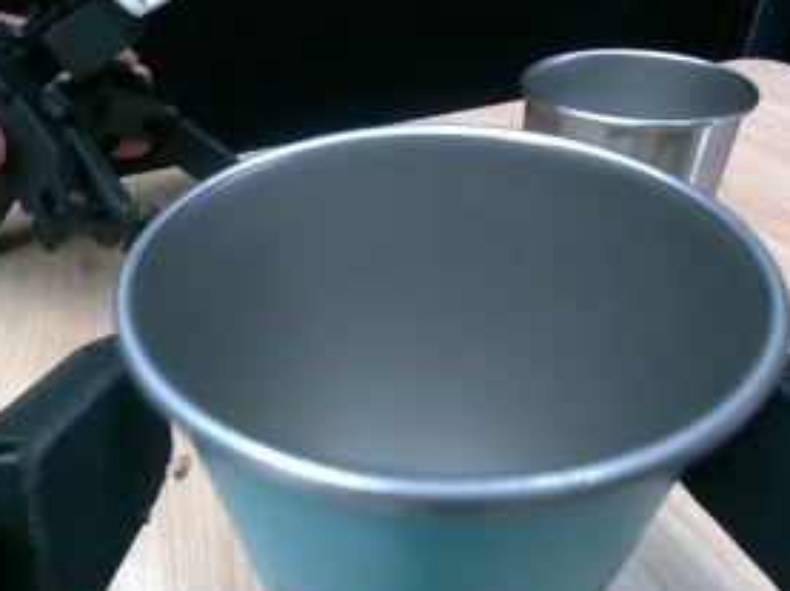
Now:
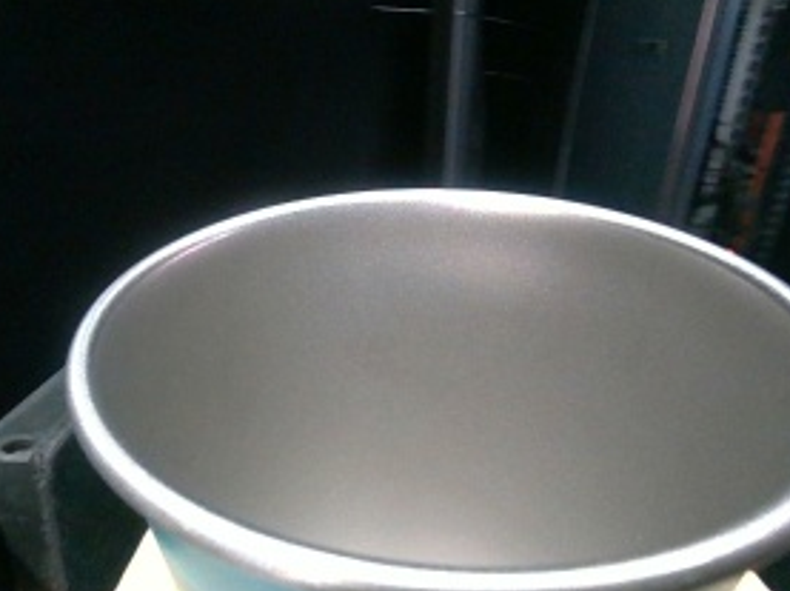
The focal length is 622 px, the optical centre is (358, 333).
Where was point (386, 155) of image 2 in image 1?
out of view
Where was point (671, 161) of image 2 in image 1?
out of view
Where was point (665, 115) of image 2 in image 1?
out of view
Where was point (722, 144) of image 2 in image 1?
out of view
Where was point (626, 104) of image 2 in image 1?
out of view
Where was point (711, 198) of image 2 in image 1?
out of view
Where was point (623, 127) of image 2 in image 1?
out of view
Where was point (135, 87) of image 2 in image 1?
out of view
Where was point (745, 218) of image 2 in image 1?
out of view
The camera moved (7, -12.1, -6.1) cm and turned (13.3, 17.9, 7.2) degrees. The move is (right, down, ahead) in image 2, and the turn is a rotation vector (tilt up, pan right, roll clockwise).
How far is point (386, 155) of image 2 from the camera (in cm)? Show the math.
In image 1: out of view, so can't triangulate
Depth ≈ 137.8 cm
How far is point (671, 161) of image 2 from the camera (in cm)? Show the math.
In image 1: out of view, so can't triangulate
Depth ≈ 118.6 cm
